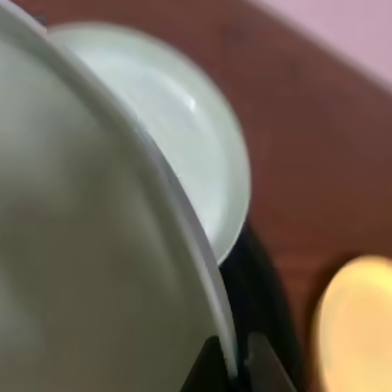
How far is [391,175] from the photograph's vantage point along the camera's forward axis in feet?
1.718

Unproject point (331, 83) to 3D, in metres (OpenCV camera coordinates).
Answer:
(0.164, -0.134, 0.545)

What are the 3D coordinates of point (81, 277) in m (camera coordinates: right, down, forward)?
(-0.027, 0.020, 0.112)

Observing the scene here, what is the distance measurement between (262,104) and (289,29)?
152 millimetres

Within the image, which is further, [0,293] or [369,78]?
[369,78]

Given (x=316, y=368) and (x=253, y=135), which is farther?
(x=253, y=135)

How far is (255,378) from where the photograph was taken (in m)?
0.070

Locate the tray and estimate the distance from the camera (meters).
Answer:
[263,312], 0.331 meters

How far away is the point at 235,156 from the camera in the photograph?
0.364 metres

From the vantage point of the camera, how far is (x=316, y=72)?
0.539m

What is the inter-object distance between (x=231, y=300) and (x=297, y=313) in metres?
0.066

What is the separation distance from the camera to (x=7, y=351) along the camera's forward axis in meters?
0.127

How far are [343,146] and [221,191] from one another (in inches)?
8.54

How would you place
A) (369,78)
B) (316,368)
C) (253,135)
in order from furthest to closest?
1. (369,78)
2. (253,135)
3. (316,368)

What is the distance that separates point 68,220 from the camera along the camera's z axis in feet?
0.362

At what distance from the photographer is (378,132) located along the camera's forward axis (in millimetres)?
553

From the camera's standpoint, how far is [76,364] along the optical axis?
118 mm

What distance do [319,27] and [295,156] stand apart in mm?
217
